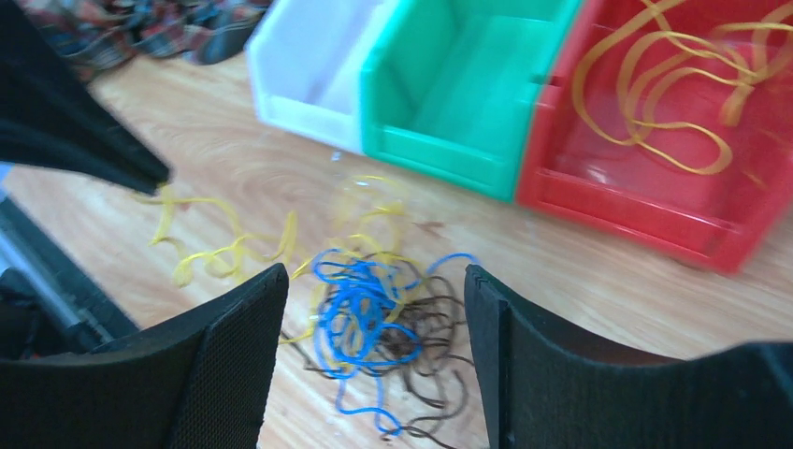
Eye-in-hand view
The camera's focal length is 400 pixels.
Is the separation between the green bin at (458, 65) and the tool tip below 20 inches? yes
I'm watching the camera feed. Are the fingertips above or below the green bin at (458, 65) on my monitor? The fingertips appear below the green bin at (458, 65) in the shot.
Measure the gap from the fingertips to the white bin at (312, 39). Distance is 12.0 inches.
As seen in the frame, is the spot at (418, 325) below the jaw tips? Yes.
